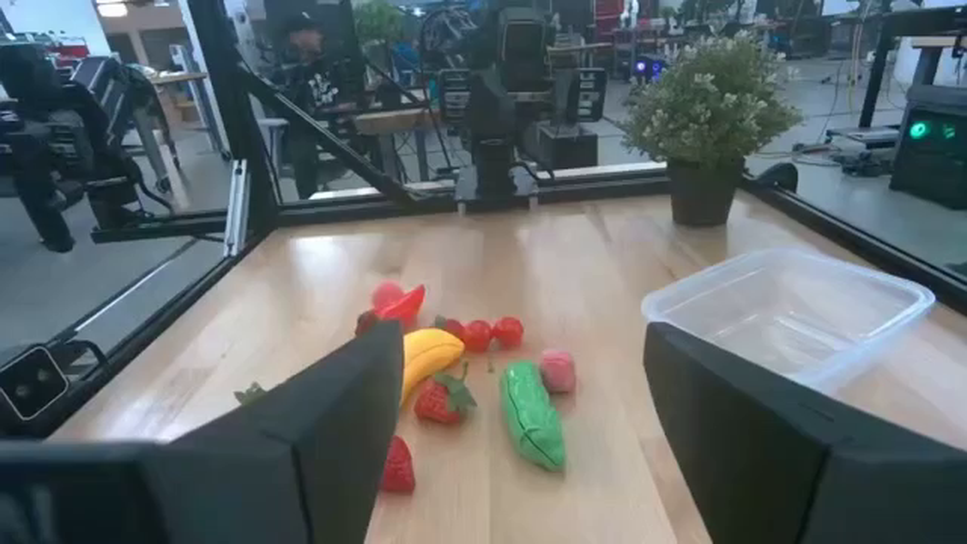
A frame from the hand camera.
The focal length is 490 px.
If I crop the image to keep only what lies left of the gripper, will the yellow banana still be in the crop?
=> Yes.
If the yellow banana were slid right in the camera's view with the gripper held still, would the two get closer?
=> Yes.
